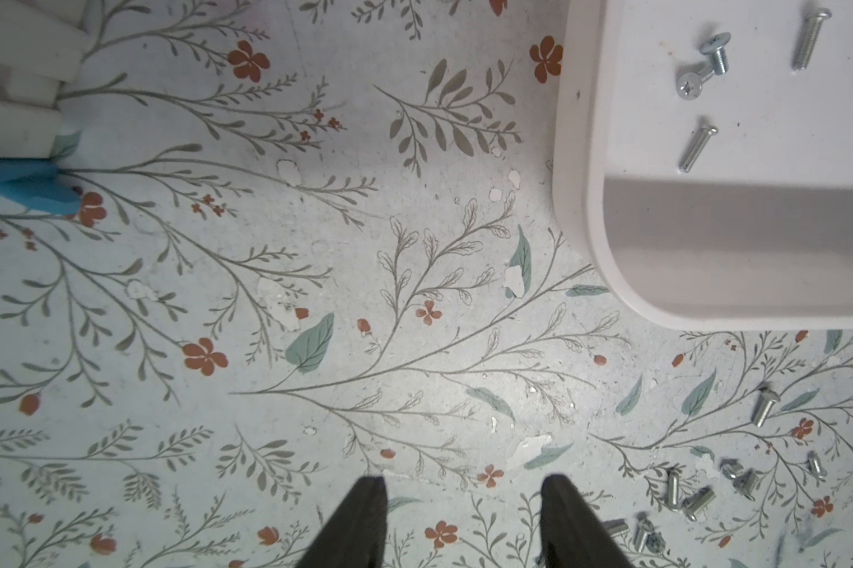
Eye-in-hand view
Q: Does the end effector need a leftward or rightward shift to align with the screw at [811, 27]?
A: right
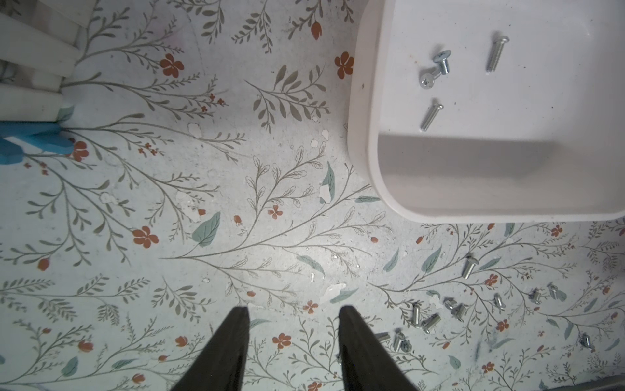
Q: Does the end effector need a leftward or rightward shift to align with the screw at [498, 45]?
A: right
